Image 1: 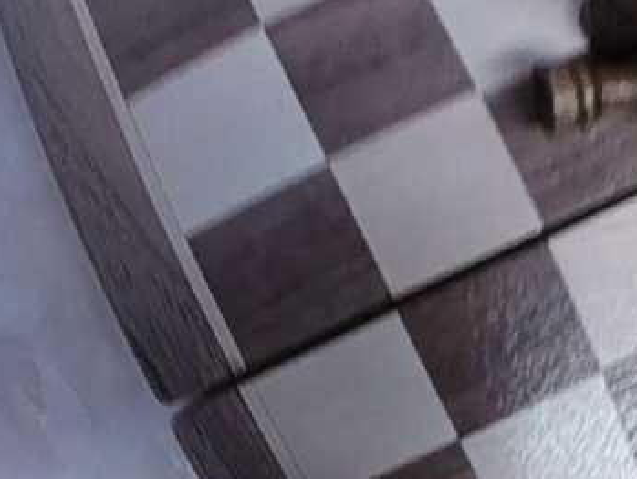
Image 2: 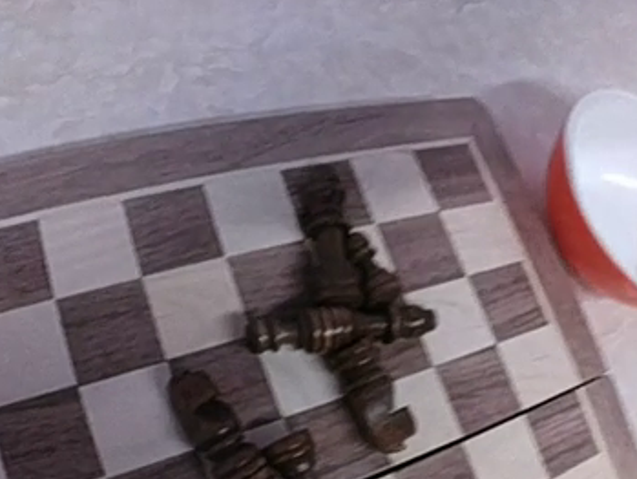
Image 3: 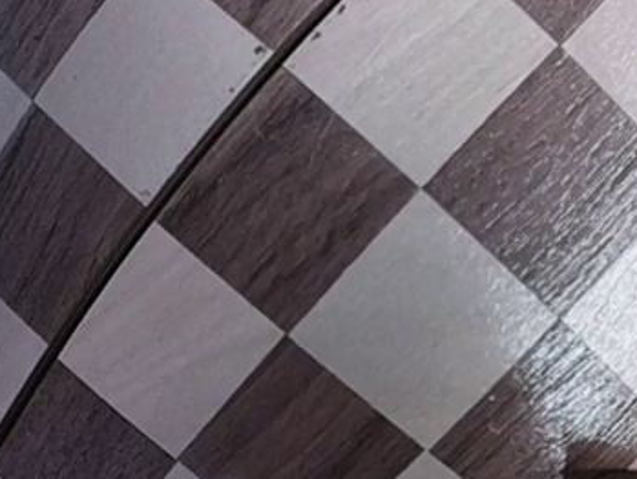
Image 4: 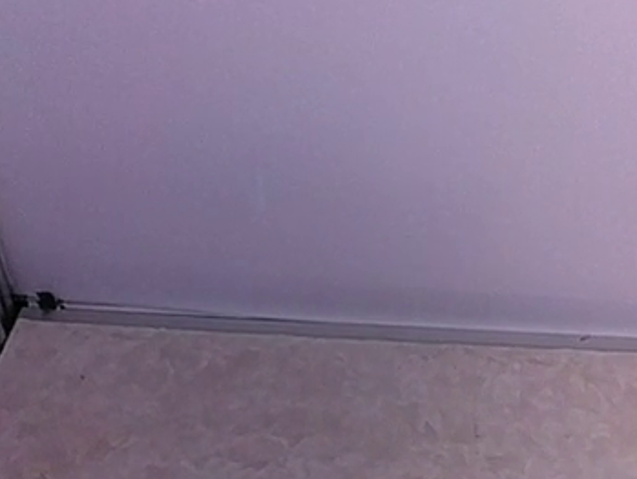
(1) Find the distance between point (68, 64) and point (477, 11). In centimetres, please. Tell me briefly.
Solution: About 28.8 centimeters apart.
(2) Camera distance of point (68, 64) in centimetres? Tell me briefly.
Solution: Its depth is about 43.9 centimeters.
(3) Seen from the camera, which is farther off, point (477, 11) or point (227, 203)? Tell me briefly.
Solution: That would be point (227, 203).
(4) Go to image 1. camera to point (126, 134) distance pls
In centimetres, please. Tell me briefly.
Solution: Roughly 12.4 centimeters.
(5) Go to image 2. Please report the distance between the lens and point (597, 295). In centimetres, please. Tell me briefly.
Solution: The camera is 30.6 centimeters from point (597, 295).
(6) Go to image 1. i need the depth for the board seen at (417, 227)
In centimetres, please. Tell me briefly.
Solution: It's about 11.7 centimeters away.
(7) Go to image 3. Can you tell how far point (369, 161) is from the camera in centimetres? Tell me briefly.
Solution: Its depth is about 9.5 centimeters.
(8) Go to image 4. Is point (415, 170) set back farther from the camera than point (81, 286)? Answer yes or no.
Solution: no
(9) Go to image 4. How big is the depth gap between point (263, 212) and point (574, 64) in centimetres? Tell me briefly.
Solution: It's 8.7 centimeters farther away.
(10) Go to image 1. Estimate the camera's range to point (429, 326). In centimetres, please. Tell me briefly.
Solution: Roughly 11.7 centimeters.
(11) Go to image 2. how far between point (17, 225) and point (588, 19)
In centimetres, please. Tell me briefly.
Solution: Around 38.9 centimeters, point to point.
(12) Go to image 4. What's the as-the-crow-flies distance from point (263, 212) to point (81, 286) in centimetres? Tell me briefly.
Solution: Estimated: 19.0 centimeters.
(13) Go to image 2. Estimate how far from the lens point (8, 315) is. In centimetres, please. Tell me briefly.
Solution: 19.4 centimeters, roughly.
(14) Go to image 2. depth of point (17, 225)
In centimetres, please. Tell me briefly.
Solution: Estimated at 20.7 centimeters.
